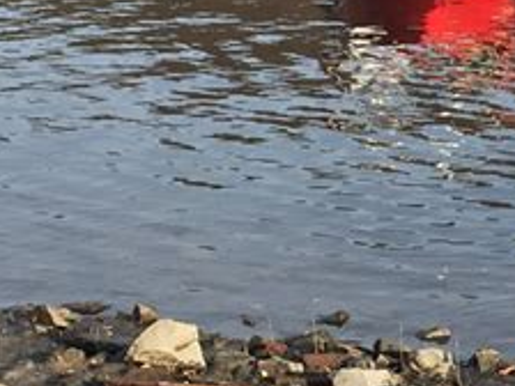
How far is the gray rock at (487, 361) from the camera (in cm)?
1363.7
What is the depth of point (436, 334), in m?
14.633
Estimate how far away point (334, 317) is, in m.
15.000
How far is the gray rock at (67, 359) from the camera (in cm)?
1308.6
